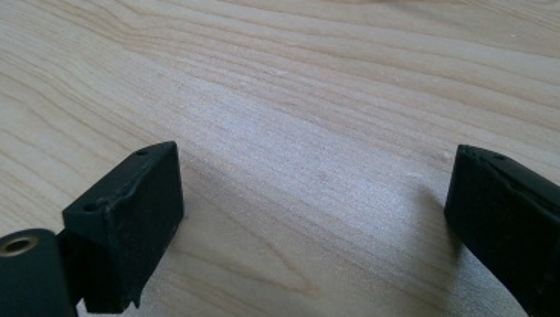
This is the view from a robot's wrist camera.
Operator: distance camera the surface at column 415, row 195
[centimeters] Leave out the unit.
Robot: 10.3
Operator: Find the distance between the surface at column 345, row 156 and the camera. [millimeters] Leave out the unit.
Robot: 110
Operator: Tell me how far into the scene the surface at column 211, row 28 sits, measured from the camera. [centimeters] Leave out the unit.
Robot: 13.5
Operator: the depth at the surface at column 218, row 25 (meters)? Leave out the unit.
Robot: 0.136
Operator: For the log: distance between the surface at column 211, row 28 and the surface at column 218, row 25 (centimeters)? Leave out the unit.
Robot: 0.3
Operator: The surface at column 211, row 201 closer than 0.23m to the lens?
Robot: Yes.
